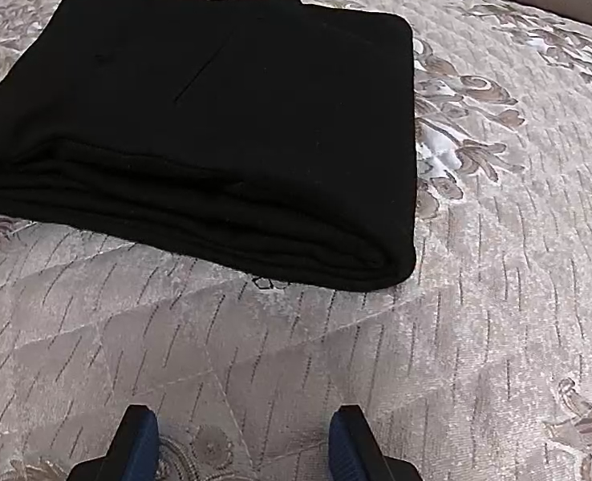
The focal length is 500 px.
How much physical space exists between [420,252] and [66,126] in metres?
0.134

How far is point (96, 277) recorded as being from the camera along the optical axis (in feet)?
0.513

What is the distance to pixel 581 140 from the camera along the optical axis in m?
0.230

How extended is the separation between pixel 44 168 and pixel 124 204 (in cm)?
3.8

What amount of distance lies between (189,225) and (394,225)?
6.6 cm

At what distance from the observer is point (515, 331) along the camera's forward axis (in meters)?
0.145

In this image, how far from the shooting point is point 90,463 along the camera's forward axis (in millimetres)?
87

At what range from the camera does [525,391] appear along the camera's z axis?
0.129 meters

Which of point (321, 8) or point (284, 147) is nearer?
point (284, 147)

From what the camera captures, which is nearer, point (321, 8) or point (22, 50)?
point (321, 8)

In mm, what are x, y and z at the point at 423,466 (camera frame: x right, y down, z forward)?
(34, 57, 114)

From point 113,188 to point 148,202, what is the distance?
0.014m

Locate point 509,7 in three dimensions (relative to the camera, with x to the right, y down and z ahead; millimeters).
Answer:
(201, -218, 391)

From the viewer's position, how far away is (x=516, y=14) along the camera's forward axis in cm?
37.7

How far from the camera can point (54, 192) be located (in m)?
0.172

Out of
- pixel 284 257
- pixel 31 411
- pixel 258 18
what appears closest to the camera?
pixel 31 411

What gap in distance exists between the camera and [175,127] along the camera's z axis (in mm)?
166

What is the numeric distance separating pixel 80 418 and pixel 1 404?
2.8 cm

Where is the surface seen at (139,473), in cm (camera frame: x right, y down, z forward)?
(-3.2, 4.9, 9.1)

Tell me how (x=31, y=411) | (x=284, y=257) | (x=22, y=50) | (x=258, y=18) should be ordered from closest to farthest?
(x=31, y=411) → (x=284, y=257) → (x=258, y=18) → (x=22, y=50)

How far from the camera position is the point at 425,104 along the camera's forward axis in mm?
242

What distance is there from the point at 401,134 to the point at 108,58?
5.92 inches

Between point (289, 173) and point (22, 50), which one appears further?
point (22, 50)
